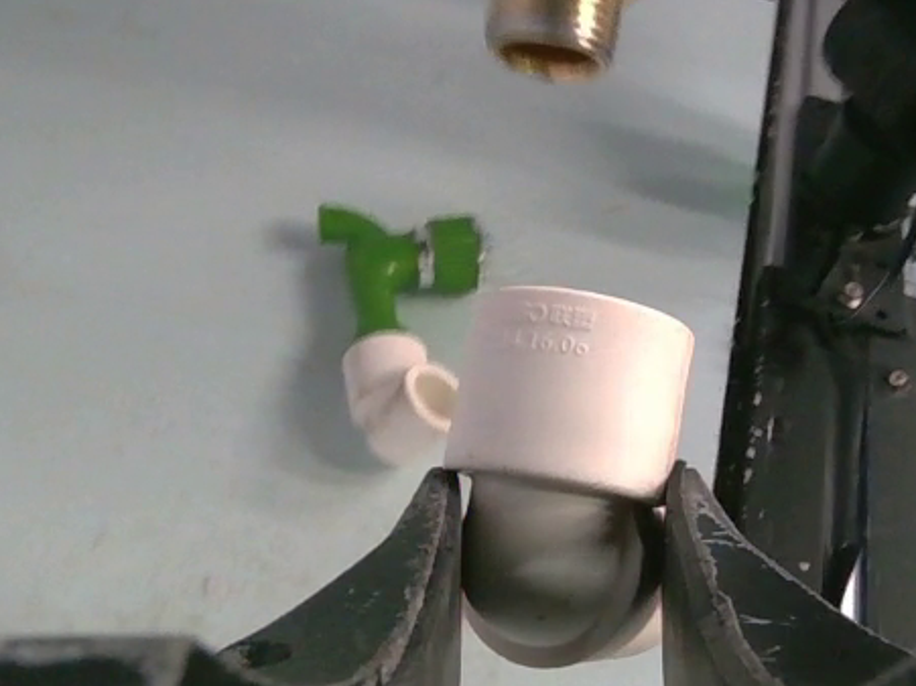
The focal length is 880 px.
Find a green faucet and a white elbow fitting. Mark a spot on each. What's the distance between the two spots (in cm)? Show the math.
Green faucet: pixel (427, 256), depth: about 42.7 cm
White elbow fitting: pixel (577, 356), depth: about 12.7 cm
Gap in the image plane: about 9.5 cm
Depth gap = 42.7 - 12.7 = 30.0 cm
Distance = sqrt(gap in the image plane^2 + depth gap^2) = sqrt(9.5^2 + 30.0^2) = 31.5 cm
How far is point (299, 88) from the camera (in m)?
0.52
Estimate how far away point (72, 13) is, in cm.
52.5
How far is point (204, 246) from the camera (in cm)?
44.0
